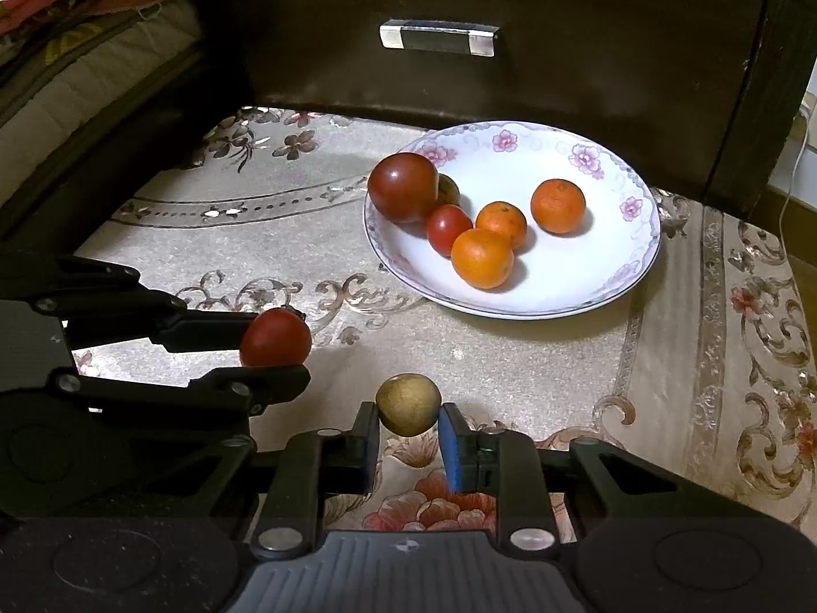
Turn the image a quarter turn anticlockwise: which of the tan round fruit seen at [408, 401] or the large dark red tomato seen at [405, 179] is then nearer the left-hand edge?
Answer: The large dark red tomato
Imagine wiping the image blank with a sideways stroke beginning at the left border. Does the patterned beige cloth seen at [695, 372] vanish ahead of the centre point?
Answer: No
If the white floral plate seen at [559, 276] were pushed sideways toward the image's nearest edge, would it go right or left?
Answer: Right
Does a rightward nudge carry the white floral plate seen at [559, 276] away from the centre or toward the centre of the image?
Answer: Away from the centre
If someone denied that the tan round fruit seen at [408, 401] is nearer the camera than the large dark red tomato seen at [405, 179], would they be right or wrong?
Answer: Wrong
Would a student be correct in claiming the camera is closer to the tan round fruit seen at [408, 401] than to the large dark red tomato seen at [405, 179]?
Answer: Yes
